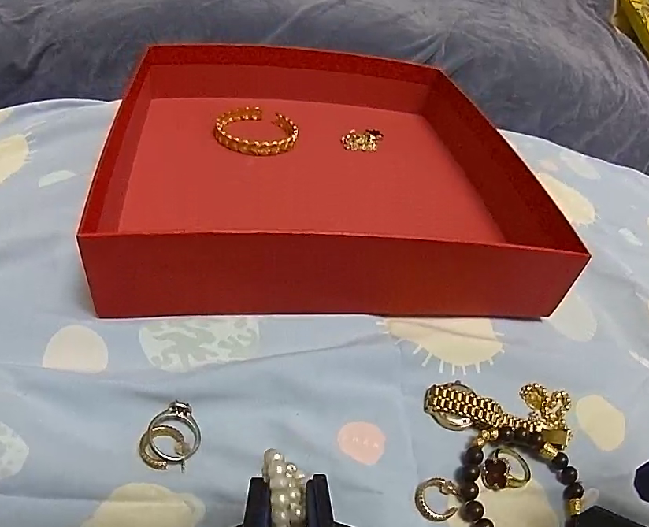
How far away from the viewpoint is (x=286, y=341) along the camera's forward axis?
0.211 m

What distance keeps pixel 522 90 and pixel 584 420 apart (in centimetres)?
82.4

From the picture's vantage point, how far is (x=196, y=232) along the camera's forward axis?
0.593 feet

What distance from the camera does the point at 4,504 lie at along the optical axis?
129 mm

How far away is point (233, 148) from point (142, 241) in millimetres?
160

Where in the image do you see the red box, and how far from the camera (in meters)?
(329,274), 0.208 meters

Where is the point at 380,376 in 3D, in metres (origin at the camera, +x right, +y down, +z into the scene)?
(0.025, 0.048, 0.206)

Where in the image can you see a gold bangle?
(257,130)

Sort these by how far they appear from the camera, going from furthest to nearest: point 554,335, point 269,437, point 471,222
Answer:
point 471,222 → point 554,335 → point 269,437

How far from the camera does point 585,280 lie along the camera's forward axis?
0.992 ft

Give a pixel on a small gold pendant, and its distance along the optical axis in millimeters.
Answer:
(363, 140), 360 millimeters

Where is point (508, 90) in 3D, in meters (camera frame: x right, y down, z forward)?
(0.353, -0.351, 0.866)

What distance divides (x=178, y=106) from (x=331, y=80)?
0.407 ft

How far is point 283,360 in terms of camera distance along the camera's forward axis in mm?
202

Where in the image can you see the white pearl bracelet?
(282,475)

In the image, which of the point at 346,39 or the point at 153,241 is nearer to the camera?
the point at 153,241

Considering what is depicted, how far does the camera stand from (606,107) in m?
0.926

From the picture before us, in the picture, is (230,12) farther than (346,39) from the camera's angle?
No

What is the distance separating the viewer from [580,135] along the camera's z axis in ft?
3.069

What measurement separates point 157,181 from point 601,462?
11.41 inches

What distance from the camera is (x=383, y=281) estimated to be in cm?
21.6
